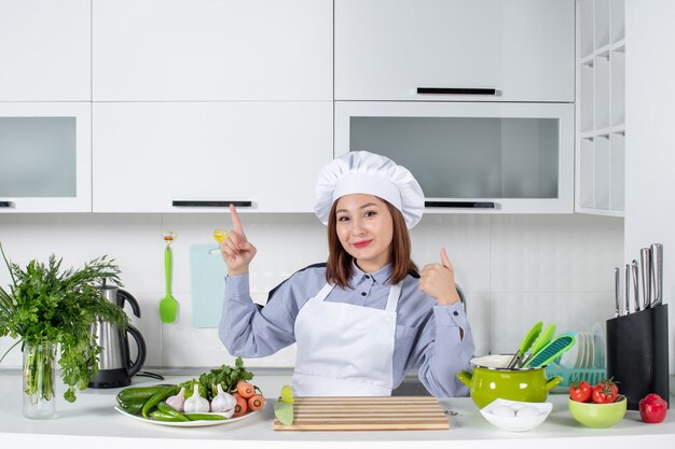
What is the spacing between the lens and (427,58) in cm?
277

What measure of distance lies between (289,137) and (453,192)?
1.95 feet

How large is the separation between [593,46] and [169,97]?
55.6 inches

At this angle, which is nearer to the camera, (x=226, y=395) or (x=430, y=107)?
(x=226, y=395)

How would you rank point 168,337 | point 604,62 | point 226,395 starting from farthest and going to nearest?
1. point 168,337
2. point 604,62
3. point 226,395

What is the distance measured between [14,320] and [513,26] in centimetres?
191

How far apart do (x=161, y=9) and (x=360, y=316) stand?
4.25 ft

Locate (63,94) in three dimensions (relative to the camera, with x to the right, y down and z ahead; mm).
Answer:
(-919, -437, 2758)

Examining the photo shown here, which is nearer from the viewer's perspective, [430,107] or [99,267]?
[99,267]

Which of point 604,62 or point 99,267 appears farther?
point 604,62

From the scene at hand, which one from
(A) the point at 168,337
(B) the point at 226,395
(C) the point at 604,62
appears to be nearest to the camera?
(B) the point at 226,395

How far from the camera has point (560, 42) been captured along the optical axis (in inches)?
111

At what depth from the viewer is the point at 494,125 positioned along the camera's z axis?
2830 mm

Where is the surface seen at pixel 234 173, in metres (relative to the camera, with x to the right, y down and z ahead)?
(-0.35, -0.17, 2.76)

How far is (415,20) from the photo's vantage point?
2764 mm

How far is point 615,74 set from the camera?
2551mm

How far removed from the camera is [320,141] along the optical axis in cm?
276

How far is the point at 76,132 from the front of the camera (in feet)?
9.10

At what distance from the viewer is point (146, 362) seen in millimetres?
3172

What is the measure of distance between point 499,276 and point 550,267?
0.67 ft

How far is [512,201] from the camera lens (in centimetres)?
283

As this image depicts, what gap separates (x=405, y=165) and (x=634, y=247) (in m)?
0.88

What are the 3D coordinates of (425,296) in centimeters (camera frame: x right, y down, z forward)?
(24, 19, 221)
